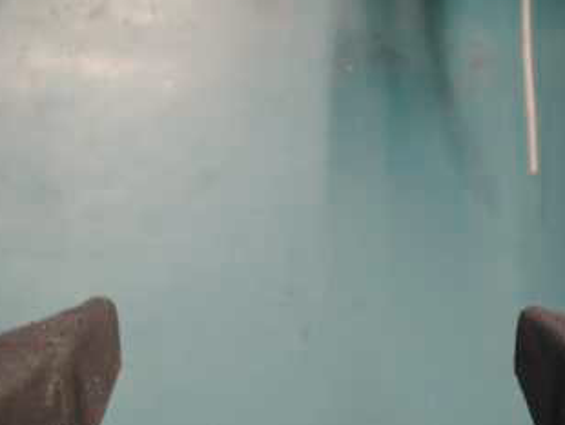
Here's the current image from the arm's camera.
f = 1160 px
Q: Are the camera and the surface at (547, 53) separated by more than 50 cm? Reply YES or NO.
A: NO
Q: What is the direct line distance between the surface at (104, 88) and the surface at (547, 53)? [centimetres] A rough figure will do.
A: My estimate is 15 cm.
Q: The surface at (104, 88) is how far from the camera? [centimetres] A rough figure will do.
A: 37 cm.
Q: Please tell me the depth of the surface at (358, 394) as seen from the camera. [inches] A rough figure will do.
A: Maybe 12 in.
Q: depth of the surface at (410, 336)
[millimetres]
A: It's about 314 mm away.
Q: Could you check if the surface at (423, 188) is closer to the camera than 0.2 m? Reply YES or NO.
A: NO
